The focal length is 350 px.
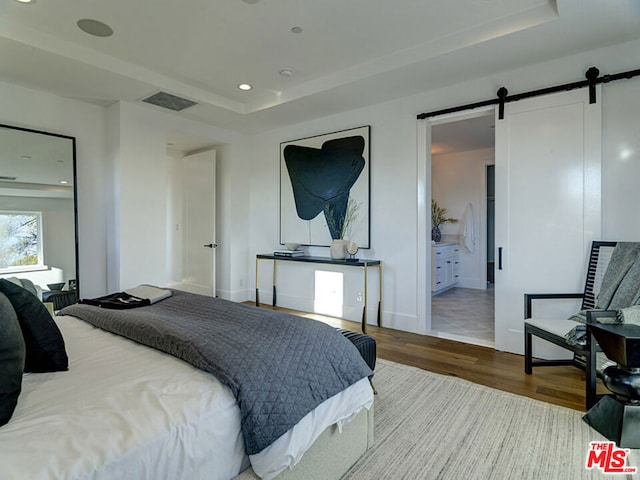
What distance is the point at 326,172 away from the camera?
4.57m

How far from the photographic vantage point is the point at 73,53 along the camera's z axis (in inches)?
118

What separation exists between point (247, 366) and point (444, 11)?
2.77 m

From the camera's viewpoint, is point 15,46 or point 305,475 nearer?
point 305,475

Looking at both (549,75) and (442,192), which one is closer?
(549,75)

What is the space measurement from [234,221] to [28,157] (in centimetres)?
252

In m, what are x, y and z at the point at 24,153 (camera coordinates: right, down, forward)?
(-2.97, -0.87, 3.53)

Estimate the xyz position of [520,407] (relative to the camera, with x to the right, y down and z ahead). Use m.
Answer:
(1.27, 1.06, 2.23)

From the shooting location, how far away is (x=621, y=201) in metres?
2.77

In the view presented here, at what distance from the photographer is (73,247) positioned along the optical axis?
3822 millimetres

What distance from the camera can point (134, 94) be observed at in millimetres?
3766

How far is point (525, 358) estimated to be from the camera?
8.95 feet

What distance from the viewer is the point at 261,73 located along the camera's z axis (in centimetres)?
361

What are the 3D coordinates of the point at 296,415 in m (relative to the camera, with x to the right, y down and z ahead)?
(-0.09, 0.64, 1.28)

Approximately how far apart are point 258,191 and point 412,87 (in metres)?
2.76

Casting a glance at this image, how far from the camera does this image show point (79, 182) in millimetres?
3951

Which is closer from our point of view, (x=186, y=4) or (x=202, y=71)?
(x=186, y=4)

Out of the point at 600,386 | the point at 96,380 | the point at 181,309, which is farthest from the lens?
the point at 600,386

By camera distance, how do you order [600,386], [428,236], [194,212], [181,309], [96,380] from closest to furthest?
[96,380], [181,309], [600,386], [428,236], [194,212]

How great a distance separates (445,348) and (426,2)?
290 centimetres

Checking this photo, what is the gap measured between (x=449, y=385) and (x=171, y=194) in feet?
19.1

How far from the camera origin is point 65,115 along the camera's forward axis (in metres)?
3.84

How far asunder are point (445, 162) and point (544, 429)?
233 inches
